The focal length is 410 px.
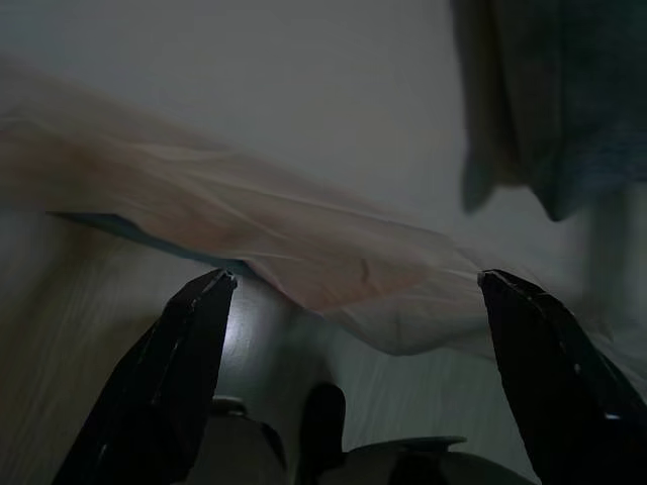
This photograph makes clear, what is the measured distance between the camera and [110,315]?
571 mm

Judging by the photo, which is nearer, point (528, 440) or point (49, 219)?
point (528, 440)

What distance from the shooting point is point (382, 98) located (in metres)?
0.23

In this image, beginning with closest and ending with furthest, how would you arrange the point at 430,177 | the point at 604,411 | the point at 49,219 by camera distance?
the point at 604,411, the point at 430,177, the point at 49,219

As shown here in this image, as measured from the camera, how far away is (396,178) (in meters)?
0.23

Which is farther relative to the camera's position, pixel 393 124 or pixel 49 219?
pixel 49 219

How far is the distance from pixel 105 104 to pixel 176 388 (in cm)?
15.4

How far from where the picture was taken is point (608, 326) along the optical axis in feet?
0.97

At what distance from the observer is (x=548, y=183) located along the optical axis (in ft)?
0.68

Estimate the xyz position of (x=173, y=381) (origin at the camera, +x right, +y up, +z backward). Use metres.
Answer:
(-0.027, -0.025, -0.072)

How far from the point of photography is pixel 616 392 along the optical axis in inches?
2.61

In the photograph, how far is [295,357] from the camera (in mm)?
648

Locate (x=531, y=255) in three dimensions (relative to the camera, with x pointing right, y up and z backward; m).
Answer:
(0.130, -0.009, -0.261)

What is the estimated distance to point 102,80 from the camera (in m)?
0.18

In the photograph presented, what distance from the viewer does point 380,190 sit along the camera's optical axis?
0.22 m

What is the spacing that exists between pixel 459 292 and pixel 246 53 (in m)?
0.19

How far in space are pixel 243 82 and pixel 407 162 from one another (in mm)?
97

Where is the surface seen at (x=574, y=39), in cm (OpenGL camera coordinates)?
(11.4, 9.2, -18.8)

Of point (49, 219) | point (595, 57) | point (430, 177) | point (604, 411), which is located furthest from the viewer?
point (49, 219)

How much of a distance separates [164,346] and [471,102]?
240mm

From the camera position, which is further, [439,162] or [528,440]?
[439,162]

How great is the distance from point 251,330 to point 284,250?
0.42 m

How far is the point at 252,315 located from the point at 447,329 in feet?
1.26
